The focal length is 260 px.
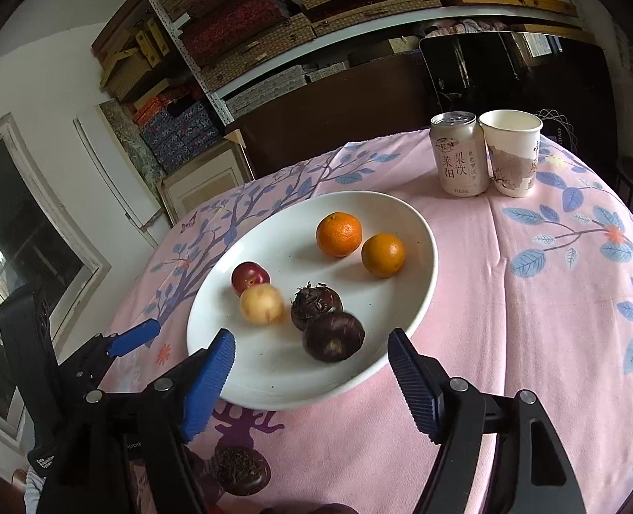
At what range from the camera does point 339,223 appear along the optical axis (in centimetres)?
24.7

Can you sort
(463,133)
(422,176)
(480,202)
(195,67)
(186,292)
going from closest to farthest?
(463,133) → (480,202) → (422,176) → (186,292) → (195,67)

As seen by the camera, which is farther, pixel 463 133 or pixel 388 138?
pixel 388 138

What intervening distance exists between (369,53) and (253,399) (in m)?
1.220

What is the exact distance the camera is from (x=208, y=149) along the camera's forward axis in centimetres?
111.3

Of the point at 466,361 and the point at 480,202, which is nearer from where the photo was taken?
the point at 466,361

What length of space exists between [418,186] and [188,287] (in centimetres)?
36.4

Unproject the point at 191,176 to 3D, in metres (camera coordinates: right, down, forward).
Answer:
(-0.658, -0.429, 1.216)

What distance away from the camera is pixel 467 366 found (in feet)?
0.467

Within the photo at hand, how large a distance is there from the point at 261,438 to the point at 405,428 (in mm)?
108

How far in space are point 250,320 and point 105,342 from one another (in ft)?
0.485

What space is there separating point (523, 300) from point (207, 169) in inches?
52.32

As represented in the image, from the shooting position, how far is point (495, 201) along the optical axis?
232 mm

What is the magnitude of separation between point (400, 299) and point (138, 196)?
1.559 m

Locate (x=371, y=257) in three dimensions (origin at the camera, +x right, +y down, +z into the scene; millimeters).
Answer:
(45, 1, 210)

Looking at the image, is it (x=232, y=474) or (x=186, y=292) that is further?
(x=186, y=292)

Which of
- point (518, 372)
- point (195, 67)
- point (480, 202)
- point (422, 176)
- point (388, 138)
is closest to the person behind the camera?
point (518, 372)

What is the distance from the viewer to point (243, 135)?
1088 mm

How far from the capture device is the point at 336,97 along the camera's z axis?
903 millimetres

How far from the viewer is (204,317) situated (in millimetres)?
262

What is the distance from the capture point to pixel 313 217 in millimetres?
320

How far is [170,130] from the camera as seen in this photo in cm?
118.7

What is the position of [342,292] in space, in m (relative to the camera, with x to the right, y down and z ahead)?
(0.024, 0.031, 0.232)
